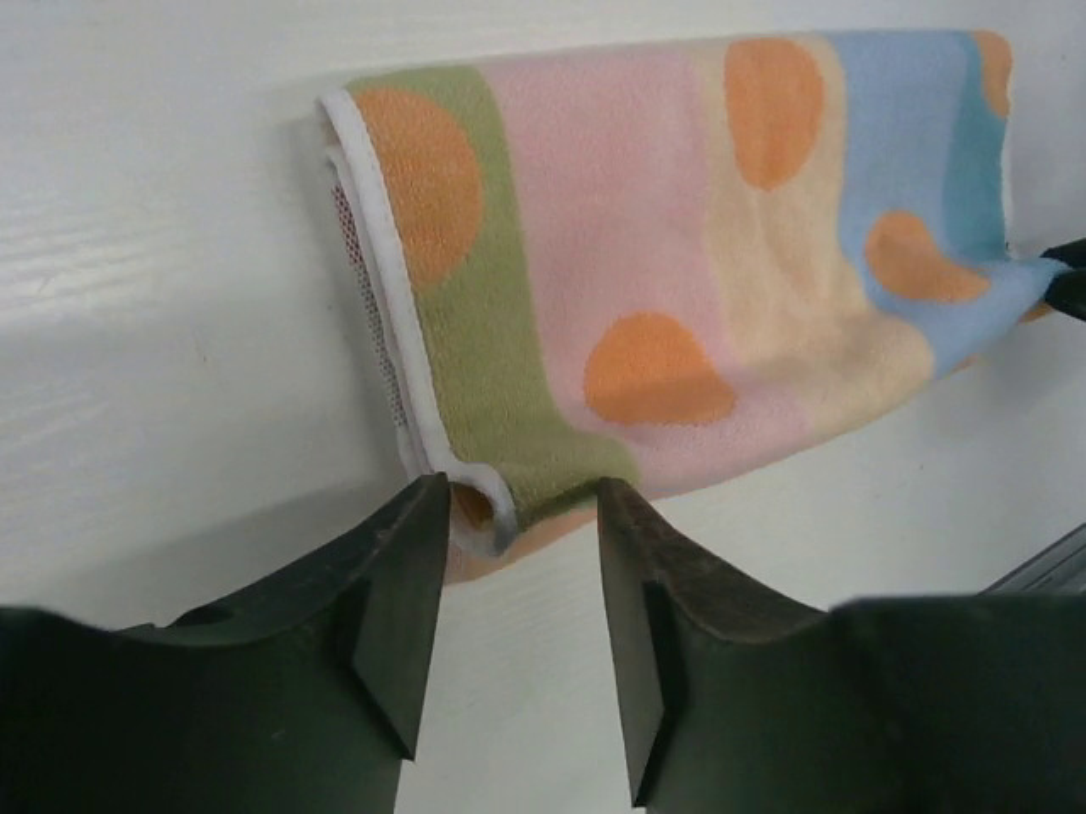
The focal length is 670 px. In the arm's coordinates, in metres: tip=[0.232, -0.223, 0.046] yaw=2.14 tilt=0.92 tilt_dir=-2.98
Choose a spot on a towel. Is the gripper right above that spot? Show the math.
Towel: at (657, 267)
Going straight down, the gripper lands at: (515, 486)
Error right in the image ≈ 0.051 m
Error up in the image ≈ 0.055 m
Image right, in the arm's axes = (cos(yaw), sin(yaw)) = (cos(2.14), sin(2.14)) = (-0.539, 0.842)
Image up, in the arm's axes = (-sin(yaw), cos(yaw)) = (-0.842, -0.539)
Move = error right × image right + error up × image up = 0.051 × (-0.539, 0.842) + 0.055 × (-0.842, -0.539) = (-0.074, 0.013) m
Goal = tip + move = (0.232, -0.223) + (-0.074, 0.013) = (0.158, -0.210) m
Length of the move = √((-0.074)² + 0.013²) = 0.075 m
Lined up (within 0.02 m)? 0.075 ≥ 0.02, so no
